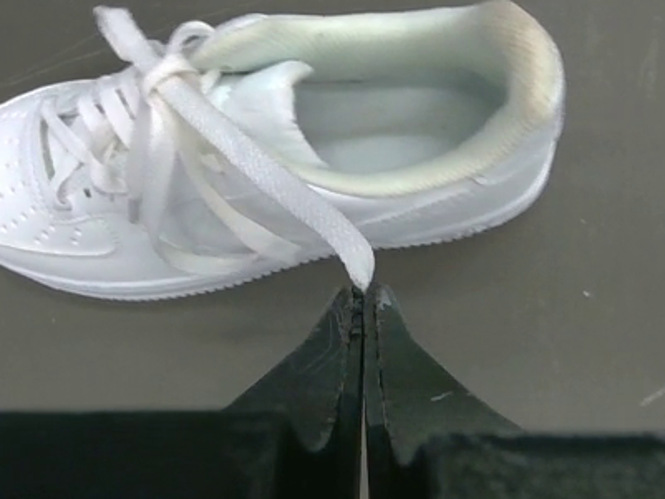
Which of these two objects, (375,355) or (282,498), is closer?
(282,498)

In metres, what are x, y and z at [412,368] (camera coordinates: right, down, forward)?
(0.012, 0.017, 0.096)

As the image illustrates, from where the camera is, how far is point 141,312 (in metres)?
0.329

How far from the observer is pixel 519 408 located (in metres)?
0.287

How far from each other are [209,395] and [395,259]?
111mm

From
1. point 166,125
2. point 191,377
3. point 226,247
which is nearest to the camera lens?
point 166,125

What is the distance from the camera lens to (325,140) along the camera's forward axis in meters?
0.283

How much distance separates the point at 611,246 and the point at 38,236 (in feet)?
0.825

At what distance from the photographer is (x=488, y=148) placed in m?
0.204

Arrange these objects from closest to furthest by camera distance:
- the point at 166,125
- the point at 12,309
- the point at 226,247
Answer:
the point at 166,125 < the point at 226,247 < the point at 12,309

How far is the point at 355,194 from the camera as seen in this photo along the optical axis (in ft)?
0.714

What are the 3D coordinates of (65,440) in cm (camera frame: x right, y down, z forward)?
(-1.4, 1.0, 3.5)

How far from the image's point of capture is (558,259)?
288 mm

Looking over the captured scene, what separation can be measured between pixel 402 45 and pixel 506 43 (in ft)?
0.150

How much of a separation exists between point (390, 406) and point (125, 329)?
0.274m

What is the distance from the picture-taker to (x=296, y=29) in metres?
0.218

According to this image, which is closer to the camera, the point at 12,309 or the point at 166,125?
the point at 166,125

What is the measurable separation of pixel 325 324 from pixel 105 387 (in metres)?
0.245

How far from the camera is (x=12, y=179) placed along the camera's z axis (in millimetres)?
281

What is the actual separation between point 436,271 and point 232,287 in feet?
0.326

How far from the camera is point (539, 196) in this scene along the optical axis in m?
0.292

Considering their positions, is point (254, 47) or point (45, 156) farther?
point (45, 156)

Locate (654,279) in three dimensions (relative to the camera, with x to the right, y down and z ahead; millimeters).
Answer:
(142, 13, 279)
